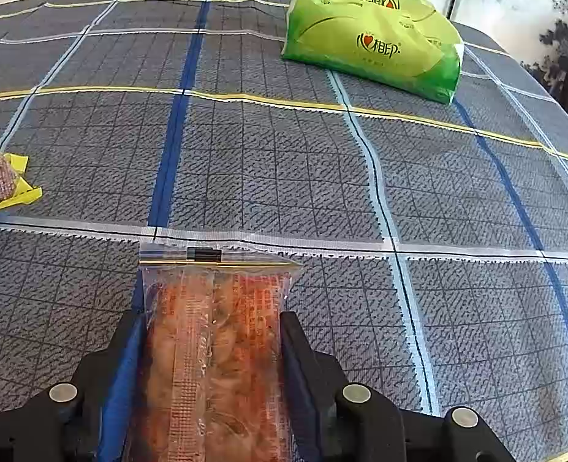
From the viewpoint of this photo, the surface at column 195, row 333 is 0.104 m away.
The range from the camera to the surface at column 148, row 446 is 0.085 m.
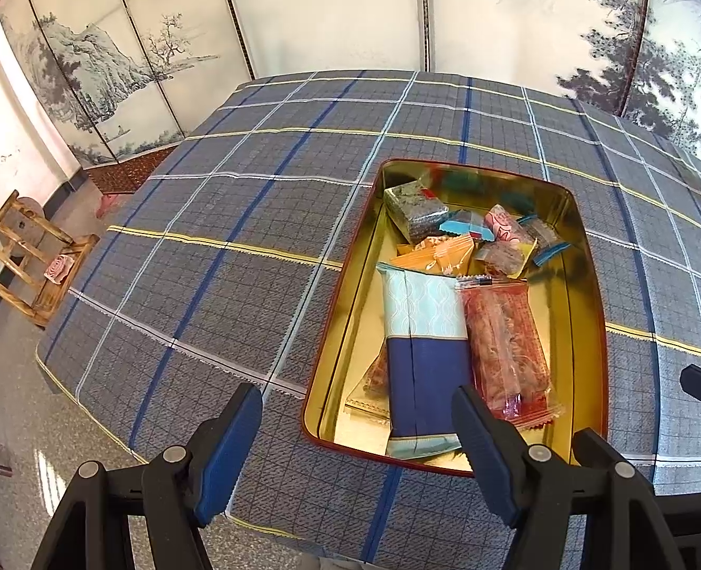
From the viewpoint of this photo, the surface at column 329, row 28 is 0.614 m away.
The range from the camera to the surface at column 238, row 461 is 0.082 m.
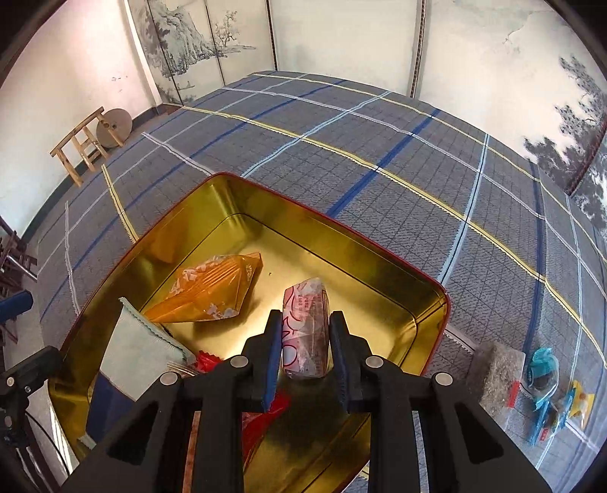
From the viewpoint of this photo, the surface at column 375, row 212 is 0.190 m away.
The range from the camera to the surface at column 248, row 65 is 0.710 m.
